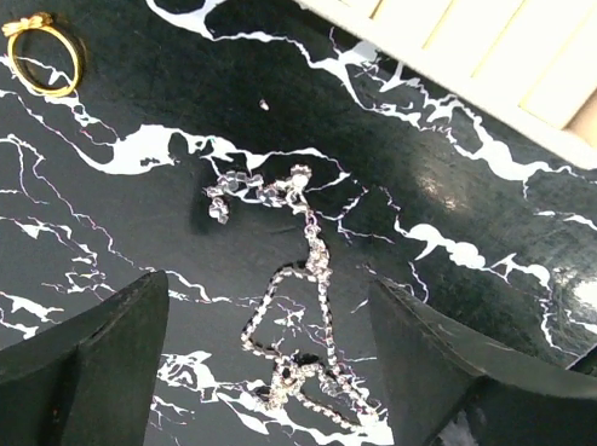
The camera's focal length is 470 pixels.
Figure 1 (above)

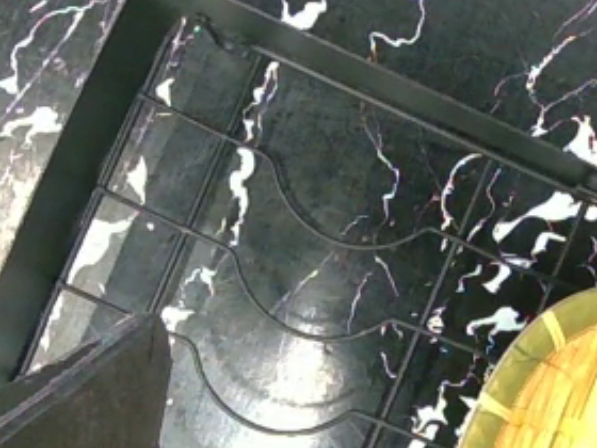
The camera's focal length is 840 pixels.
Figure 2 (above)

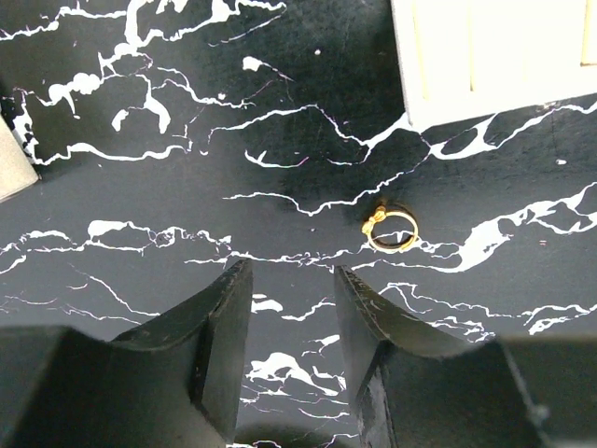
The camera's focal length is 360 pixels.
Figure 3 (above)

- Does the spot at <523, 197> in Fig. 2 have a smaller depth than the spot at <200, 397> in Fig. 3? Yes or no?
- no
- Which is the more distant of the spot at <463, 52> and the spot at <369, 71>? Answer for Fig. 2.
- the spot at <463, 52>
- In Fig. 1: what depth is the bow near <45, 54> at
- 14.2 centimetres
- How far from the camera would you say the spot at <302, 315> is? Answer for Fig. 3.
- 20.0 centimetres
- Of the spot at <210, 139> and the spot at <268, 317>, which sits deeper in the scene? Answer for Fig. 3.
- the spot at <268, 317>
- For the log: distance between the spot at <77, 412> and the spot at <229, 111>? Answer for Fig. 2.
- 22.0 centimetres
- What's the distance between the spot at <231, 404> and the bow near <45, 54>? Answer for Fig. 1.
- 15.2 centimetres
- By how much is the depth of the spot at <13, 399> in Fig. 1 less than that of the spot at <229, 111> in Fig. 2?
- 26.6 centimetres
